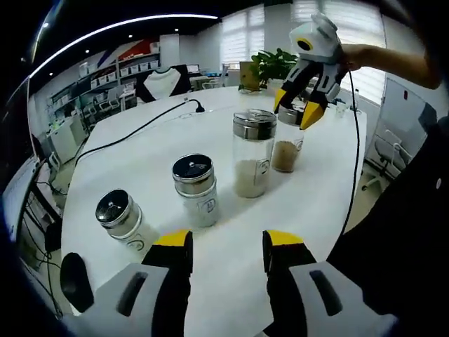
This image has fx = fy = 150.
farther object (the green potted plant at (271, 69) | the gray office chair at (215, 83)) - The gray office chair
